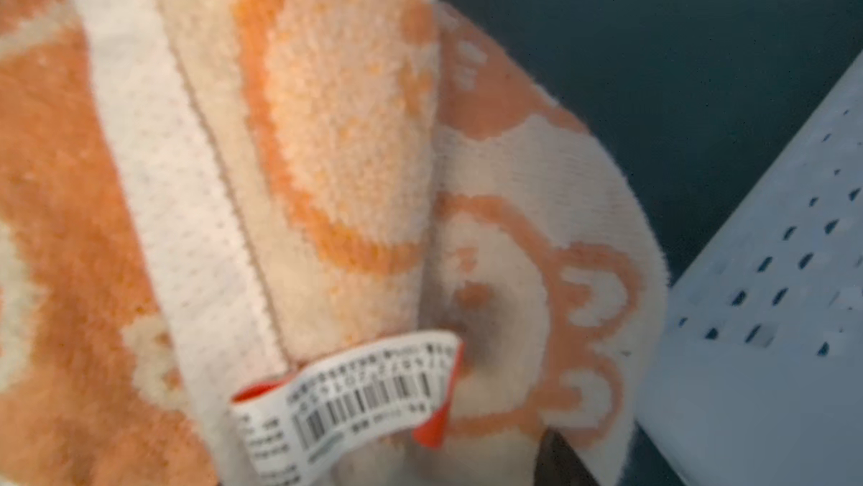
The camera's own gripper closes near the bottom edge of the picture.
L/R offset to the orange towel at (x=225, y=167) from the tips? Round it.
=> 2 centimetres to the left
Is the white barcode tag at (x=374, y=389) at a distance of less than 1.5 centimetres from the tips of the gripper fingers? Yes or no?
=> no
